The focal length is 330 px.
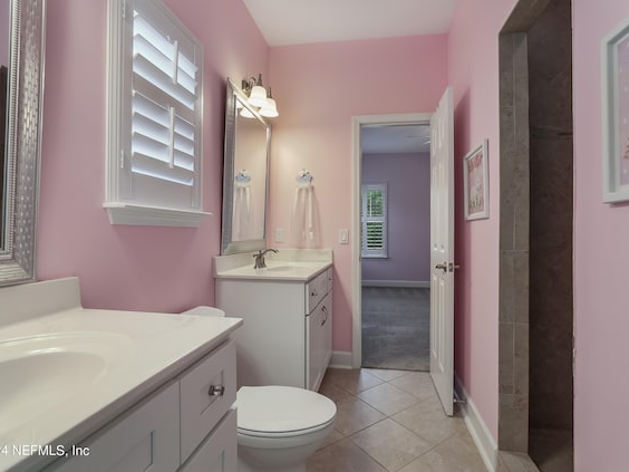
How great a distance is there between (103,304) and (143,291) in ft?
0.69

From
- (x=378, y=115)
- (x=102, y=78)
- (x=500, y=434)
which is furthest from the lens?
(x=378, y=115)

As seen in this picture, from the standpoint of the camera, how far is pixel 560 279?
171 centimetres

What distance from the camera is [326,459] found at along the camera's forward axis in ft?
5.29

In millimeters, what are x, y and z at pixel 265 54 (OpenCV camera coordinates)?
(-415, -1574, 2835)

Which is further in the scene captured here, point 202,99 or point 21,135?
point 202,99

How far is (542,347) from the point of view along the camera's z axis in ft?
5.73

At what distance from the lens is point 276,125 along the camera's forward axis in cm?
288

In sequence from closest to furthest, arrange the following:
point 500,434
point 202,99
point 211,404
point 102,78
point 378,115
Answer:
point 211,404 < point 102,78 < point 500,434 < point 202,99 < point 378,115

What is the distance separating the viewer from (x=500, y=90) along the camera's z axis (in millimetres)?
1498

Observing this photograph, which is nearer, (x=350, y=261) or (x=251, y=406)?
(x=251, y=406)

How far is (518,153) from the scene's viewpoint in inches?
58.2

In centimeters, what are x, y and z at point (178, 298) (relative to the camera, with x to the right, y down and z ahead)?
(-68, 31, 166)

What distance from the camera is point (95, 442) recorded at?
484 mm

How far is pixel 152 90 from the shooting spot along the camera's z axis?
139cm

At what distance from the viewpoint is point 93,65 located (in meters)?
1.15

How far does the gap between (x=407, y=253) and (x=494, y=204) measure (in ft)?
16.4

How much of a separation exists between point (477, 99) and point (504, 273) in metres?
1.01

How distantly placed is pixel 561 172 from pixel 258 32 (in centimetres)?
241

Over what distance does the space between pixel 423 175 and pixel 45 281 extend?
20.5 ft

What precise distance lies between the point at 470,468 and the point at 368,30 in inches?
119

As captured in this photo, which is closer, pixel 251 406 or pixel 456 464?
pixel 251 406

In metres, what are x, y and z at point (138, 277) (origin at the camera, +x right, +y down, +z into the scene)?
(-0.73, 0.17, 1.38)
